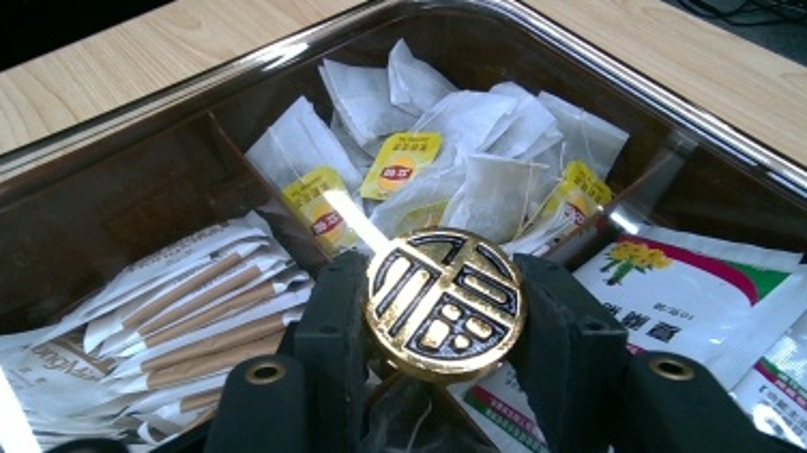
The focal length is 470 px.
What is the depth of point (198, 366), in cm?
13.6
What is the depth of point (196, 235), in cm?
19.0
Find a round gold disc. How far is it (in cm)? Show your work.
Location: (445, 310)
Opposite edges: (368, 304), (522, 304)
Apparent size = 522 - 368 = 154 px
Real size ≈ 3.0 cm
Depth = focal length * real size / apparent size = 470 * 3.0 / 154 = 9.2 cm
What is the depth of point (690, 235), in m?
0.171
